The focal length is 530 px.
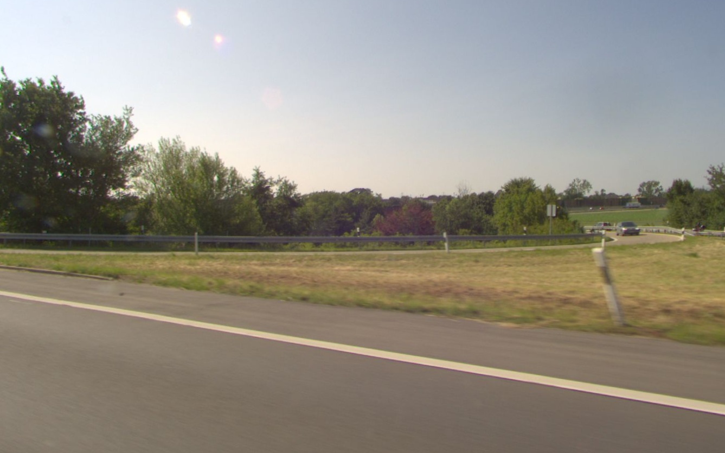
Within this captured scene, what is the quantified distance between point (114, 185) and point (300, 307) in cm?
2876

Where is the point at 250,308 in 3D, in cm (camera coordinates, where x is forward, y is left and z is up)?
(874, 181, -127)

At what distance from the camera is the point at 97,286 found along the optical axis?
11340 millimetres

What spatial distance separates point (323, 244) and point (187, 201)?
8780 millimetres

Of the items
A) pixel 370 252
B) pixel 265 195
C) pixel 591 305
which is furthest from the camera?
pixel 265 195

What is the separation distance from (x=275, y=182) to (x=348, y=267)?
2574 cm

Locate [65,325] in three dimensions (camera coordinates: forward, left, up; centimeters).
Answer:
(725, 396, -127)

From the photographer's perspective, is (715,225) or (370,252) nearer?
(370,252)

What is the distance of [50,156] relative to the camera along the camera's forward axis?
3122 centimetres

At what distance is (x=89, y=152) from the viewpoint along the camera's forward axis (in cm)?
3244

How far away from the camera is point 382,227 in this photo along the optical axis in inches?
1467

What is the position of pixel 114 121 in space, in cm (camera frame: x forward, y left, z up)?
(3270, 1516, 620)

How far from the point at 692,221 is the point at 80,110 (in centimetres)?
7716

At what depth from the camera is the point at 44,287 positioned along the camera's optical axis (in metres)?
11.0

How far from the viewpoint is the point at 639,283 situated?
16.9 m

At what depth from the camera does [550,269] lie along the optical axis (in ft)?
71.2

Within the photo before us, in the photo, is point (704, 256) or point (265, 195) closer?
point (704, 256)

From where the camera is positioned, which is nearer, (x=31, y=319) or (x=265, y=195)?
(x=31, y=319)

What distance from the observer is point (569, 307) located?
31.8ft

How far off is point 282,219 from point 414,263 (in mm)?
23106

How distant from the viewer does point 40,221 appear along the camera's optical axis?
32.0 metres

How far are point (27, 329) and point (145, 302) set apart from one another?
7.45ft

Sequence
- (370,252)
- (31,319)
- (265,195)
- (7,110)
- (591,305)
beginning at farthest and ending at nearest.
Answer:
(265,195) → (7,110) → (370,252) → (591,305) → (31,319)
